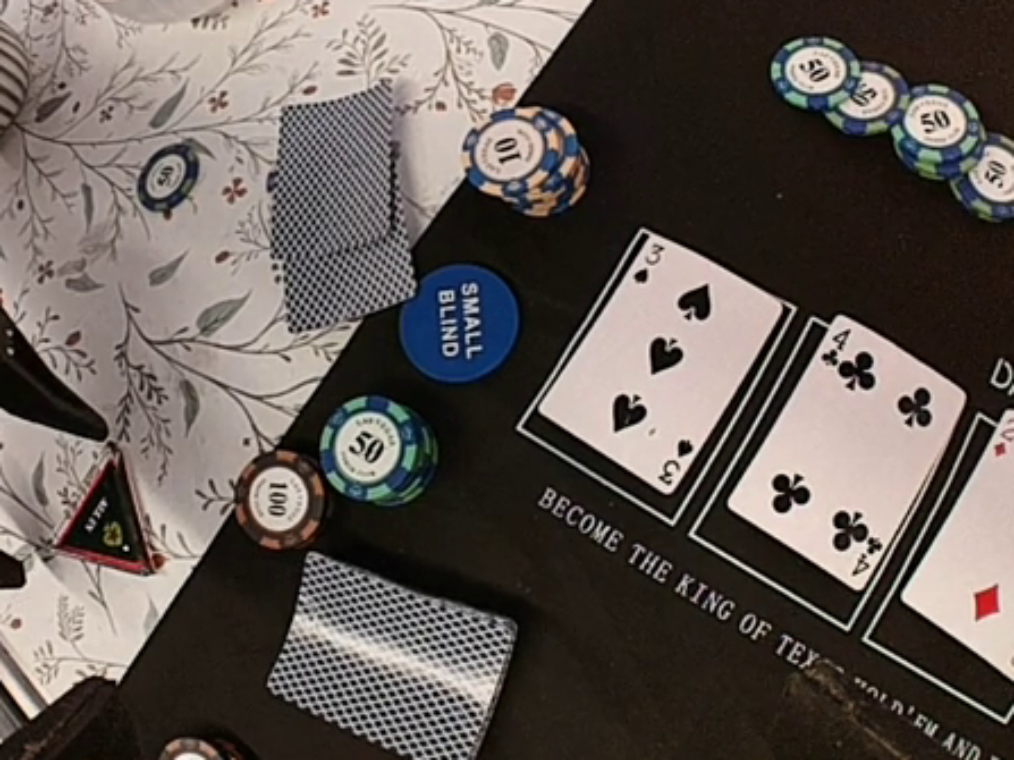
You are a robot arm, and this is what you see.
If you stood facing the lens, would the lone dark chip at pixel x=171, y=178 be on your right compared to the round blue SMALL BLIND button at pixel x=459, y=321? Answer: yes
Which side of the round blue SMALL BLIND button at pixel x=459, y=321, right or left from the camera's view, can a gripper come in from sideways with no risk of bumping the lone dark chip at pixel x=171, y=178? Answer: right
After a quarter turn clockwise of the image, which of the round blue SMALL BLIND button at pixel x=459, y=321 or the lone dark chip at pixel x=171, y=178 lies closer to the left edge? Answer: the round blue SMALL BLIND button
